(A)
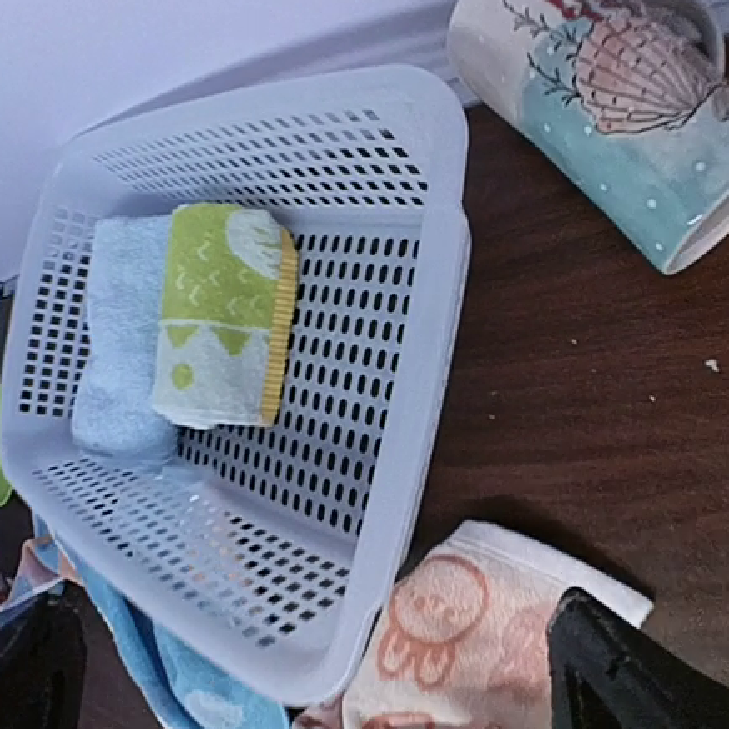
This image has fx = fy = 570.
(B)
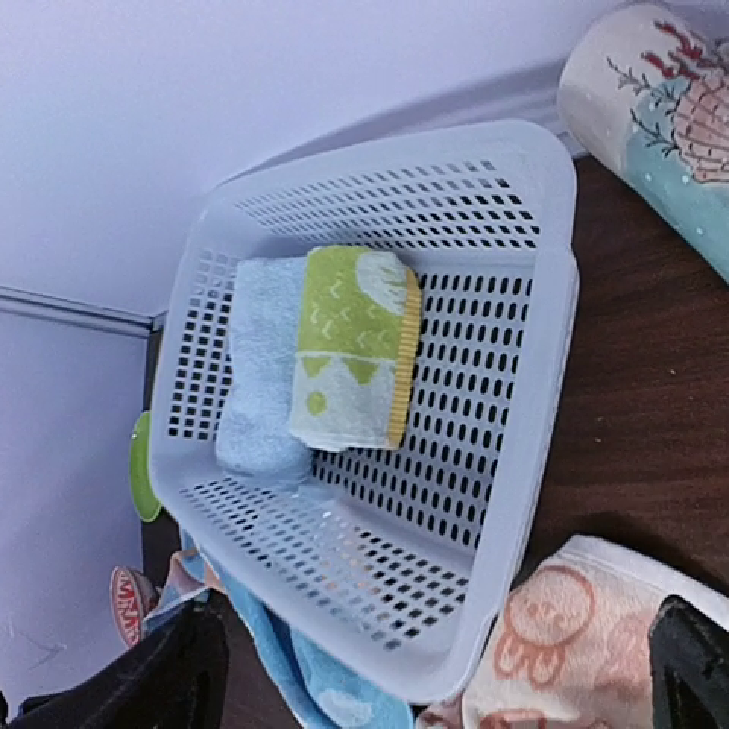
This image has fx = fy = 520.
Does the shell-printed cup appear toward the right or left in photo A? Right
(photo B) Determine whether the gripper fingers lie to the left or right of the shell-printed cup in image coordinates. Left
